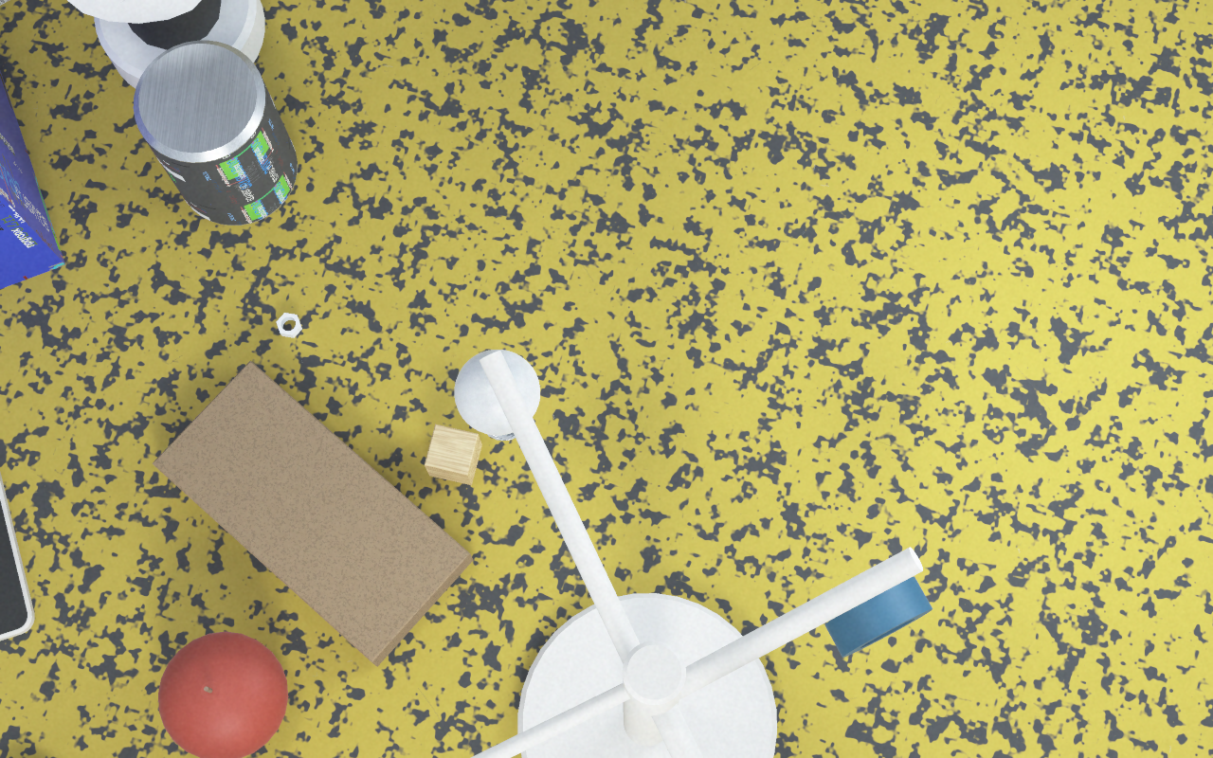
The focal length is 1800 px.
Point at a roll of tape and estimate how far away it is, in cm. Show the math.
Position in the image: (878, 617)
Edge pixels: (834, 641), (923, 593)
Size in pixels = sqrt((923 - 834)^2 + (641 - 593)^2) = 101 px
Real size: about 5.2 cm
Depth = focal length * real size / size in pixels = 1800 * 5.2 / 101 = 92.7 cm
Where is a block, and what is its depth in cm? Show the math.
Position in the image: (453, 454)
Edge pixels: (428, 448), (477, 460)
Size in pixels = sqrt((477 - 428)^2 + (460 - 448)^2) = 50 px
Real size: about 2.9 cm
Depth = focal length * real size / size in pixels = 1800 * 2.9 / 50 = 104.4 cm
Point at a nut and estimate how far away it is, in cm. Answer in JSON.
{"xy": [286, 318], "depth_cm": 108.1}
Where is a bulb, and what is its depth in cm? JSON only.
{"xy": [484, 399], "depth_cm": 88.0}
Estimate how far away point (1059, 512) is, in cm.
104.8
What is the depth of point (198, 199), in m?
1.060
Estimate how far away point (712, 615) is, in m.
1.022
